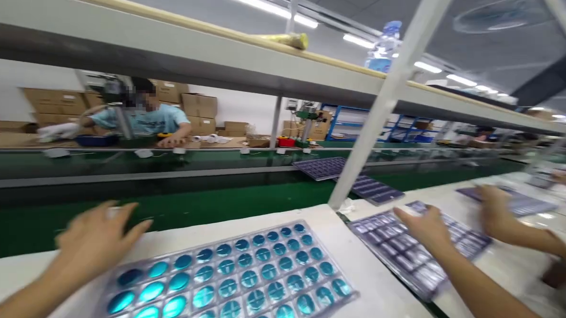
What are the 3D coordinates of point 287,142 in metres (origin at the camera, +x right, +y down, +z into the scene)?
(0.035, -0.167, 1.115)

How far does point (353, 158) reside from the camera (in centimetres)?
40.5

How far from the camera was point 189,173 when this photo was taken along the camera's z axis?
2.972 ft

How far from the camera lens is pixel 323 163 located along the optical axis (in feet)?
2.773

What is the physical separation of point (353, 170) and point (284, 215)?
0.860 feet

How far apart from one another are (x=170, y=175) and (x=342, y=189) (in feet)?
3.078

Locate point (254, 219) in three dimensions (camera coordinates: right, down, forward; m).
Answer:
(-0.078, 0.219, 0.415)

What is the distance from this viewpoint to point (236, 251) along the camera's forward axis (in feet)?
1.077

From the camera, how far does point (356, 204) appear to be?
21.03 inches

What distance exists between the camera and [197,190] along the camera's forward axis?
95.6cm

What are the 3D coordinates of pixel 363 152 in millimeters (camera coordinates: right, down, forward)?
(209, -22, 386)

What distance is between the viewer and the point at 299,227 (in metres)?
0.405

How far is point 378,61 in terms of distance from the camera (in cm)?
36.7

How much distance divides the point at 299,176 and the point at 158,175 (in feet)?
2.656

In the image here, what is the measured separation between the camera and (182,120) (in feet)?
3.748
